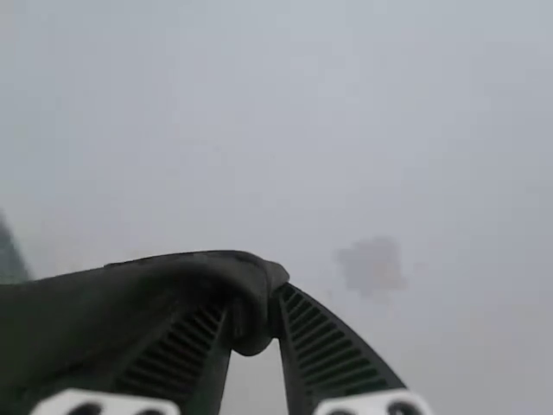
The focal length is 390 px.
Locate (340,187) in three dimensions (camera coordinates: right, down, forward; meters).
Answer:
(0.056, -0.021, 0.389)

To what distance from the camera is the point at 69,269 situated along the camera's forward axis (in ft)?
1.521

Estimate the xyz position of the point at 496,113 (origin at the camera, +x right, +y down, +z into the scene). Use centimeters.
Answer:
(19.0, -8.5, 35.1)

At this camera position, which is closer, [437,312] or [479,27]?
[479,27]

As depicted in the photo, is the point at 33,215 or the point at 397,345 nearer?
the point at 397,345

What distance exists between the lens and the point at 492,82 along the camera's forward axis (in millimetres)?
347

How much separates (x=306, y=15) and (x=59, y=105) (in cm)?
28.7

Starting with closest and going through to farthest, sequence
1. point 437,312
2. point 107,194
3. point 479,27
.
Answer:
point 479,27, point 437,312, point 107,194

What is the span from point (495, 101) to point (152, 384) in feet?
1.211

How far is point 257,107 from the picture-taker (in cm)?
39.1

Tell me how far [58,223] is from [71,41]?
8.02 inches

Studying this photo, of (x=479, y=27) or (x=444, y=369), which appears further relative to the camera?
(x=444, y=369)

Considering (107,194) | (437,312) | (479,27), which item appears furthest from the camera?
(107,194)

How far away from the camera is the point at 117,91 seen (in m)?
0.422

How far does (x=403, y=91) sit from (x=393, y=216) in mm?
119

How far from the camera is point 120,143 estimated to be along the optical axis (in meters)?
0.432

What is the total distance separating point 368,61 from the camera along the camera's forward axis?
1.194ft

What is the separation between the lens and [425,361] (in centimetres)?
40.1

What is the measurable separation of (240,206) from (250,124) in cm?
8.5

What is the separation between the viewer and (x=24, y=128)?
44.6 cm

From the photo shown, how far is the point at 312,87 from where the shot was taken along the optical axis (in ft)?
1.240

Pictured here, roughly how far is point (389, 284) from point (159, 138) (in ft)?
0.936

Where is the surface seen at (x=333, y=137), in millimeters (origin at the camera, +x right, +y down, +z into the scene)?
(48, -69, 382)
